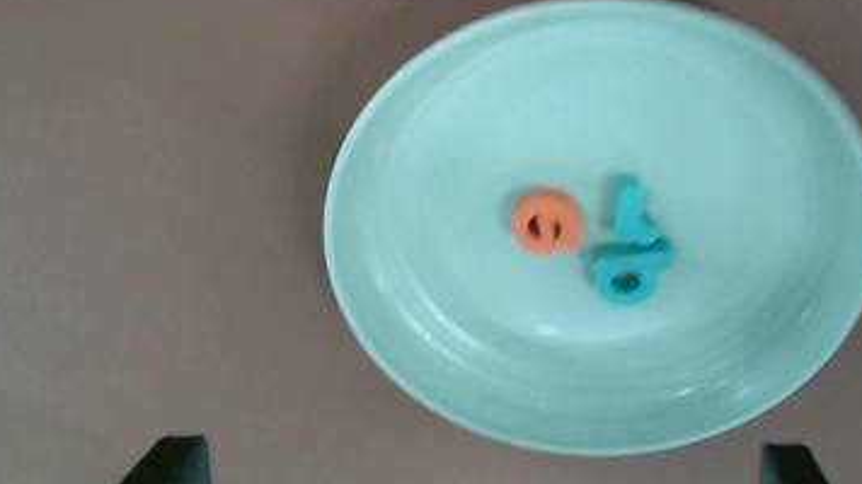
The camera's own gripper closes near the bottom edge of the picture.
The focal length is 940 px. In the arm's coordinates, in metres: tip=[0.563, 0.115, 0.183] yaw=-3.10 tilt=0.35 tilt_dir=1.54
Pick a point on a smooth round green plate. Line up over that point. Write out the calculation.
Smooth round green plate: pixel (567, 93)
Going straight down, the gripper lands at: (531, 68)
Offset right in the image ≈ 0.013 m
Offset up in the image ≈ -0.011 m
Image right, in the arm's axes = (cos(yaw), sin(yaw)) = (cos(-3.10), sin(-3.10)) = (-0.999, -0.042)
Image up, in the arm's axes = (-sin(yaw), cos(yaw)) = (0.042, -0.999)
Move = offset right · image right + offset up · image up = 0.013 · (-0.999, -0.042) + (-0.011) · (0.042, -0.999) = (-0.013, 0.010) m
New position = tip + move = (0.563, 0.115) + (-0.013, 0.010) = (0.550, 0.125) m
Length of the move = √((-0.013)² + 0.010²) = 0.016 m
Lined up before the move (within 0.02 m)? 0.016 < 0.02, so yes
